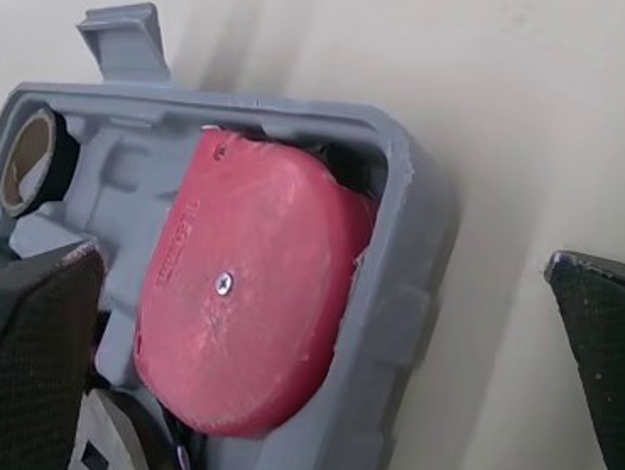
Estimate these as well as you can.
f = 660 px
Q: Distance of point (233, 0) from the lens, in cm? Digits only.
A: 18.7
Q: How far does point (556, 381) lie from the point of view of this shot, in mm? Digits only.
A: 101
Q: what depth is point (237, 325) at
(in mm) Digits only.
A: 126
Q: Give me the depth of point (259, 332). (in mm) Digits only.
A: 121
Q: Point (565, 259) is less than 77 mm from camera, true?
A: no
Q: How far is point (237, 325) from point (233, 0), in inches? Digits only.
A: 4.1
